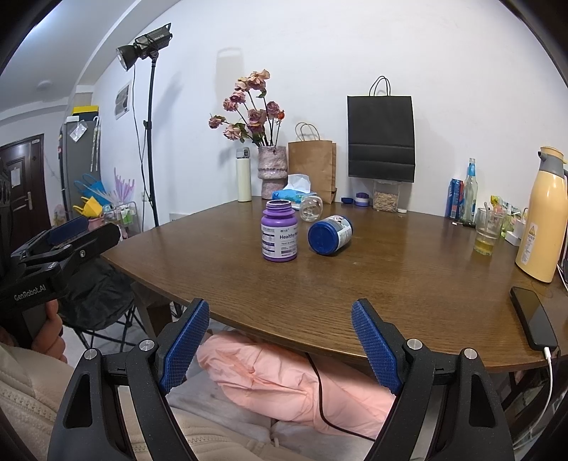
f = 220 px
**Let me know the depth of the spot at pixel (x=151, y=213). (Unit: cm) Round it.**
About 159 cm from the camera.

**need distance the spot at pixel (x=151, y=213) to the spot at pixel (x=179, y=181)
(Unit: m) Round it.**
The distance is about 0.52 m.

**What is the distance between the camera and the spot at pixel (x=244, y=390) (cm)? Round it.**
Depth: 25 cm.

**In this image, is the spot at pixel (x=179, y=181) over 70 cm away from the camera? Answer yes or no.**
yes

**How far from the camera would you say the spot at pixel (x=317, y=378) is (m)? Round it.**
About 0.24 m.

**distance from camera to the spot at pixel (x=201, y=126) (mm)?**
I'd estimate 1100 mm.

